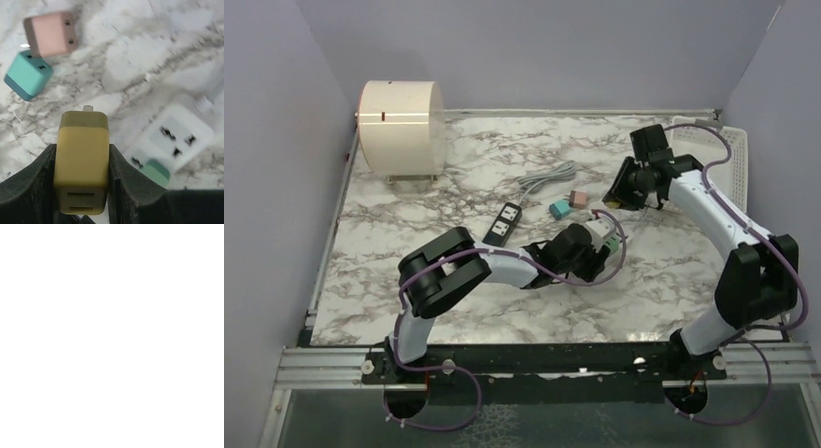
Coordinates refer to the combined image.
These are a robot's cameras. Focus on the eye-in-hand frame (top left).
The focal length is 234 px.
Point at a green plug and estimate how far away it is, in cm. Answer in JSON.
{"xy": [155, 172], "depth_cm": 25.8}
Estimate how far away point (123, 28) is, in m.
0.225
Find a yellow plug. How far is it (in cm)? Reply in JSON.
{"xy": [83, 156], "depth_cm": 11.8}
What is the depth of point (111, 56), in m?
0.242
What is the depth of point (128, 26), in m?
0.222
